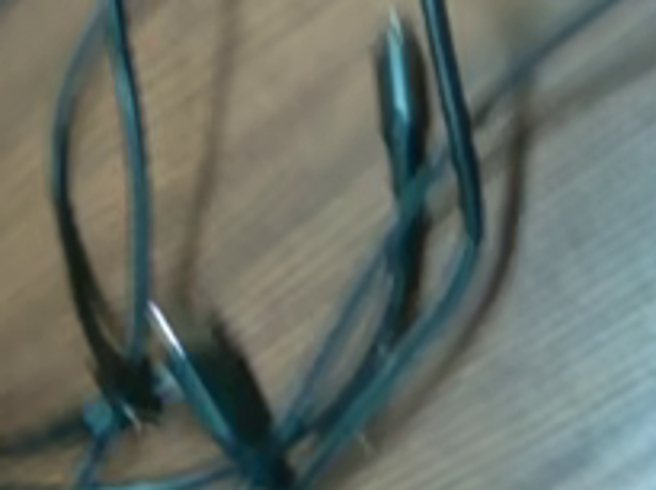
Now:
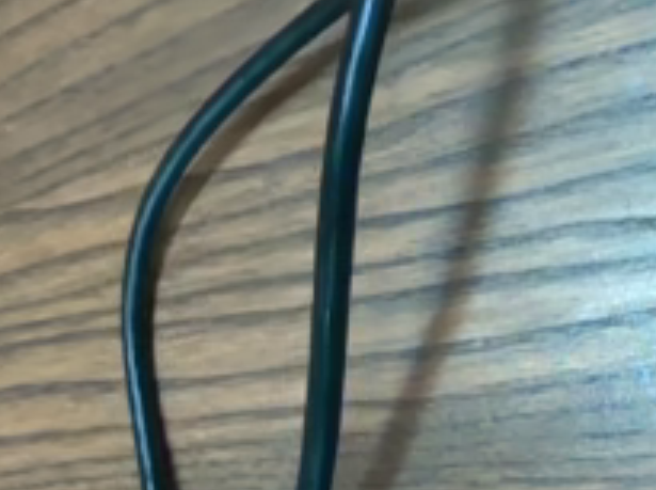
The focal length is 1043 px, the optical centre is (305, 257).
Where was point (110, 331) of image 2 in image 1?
[46, 202]
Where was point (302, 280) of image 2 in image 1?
[148, 118]
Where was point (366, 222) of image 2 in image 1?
[178, 71]
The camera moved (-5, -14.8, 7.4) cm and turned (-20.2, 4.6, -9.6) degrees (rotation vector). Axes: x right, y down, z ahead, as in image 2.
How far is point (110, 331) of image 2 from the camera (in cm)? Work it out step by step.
Match in image 1: (46, 202)
Lens distortion: small
With the camera's turn undone = (46, 202) rotated by (20.2, -4.6, 9.6) degrees = (-27, -253)
Parallax in y = -253 - 331 = -584 px
Pixels from centre = -253 - 257 = -510 px
Depth = (focal length * move down - pixels from centre * move ahead) / parallax = (1043 * (-14.8) - (-510) * 7.4) / (-584) = (-15436.4 - (-3774)) / (-584) = -11662.4 / (-584) = 20.0 cm
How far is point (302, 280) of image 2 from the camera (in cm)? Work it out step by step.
Match in image 1: (148, 118)
Lens distortion: small
With the camera's turn undone = (148, 118) rotated by (20.2, -4.6, 9.6) degrees = (98, -334)
Parallax in y = -334 - 280 = -614 px
Pixels from centre = -334 - 257 = -591 px
Depth = (focal length * move down - pixels from centre * move ahead) / parallax = (1043 * (-14.8) - (-591) * 7.4) / (-614) = (-15436.4 - (-4373.4)) / (-614) = -11063 / (-614) = 18.0 cm
